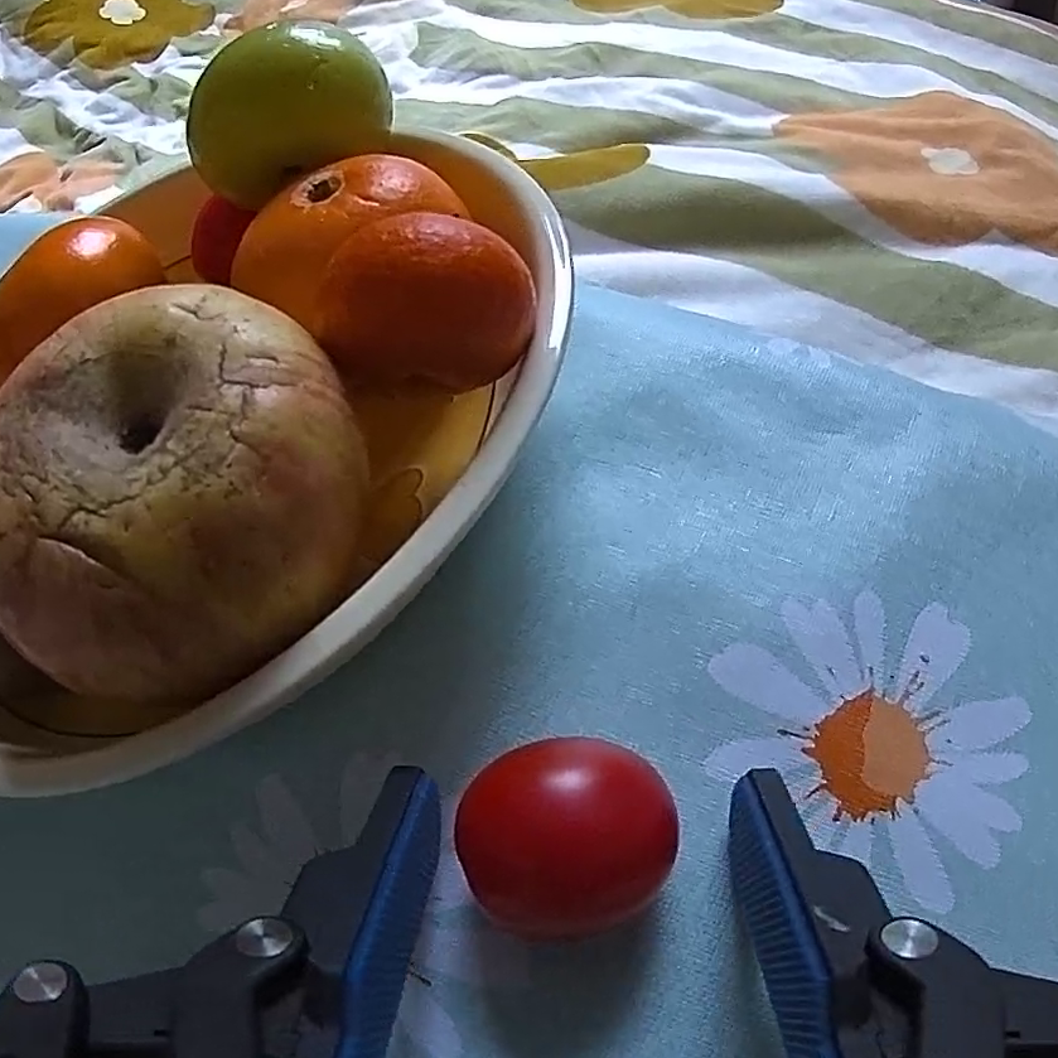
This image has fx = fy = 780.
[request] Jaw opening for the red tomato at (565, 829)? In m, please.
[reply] About 0.032 metres.
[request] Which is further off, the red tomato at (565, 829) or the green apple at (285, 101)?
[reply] The green apple.
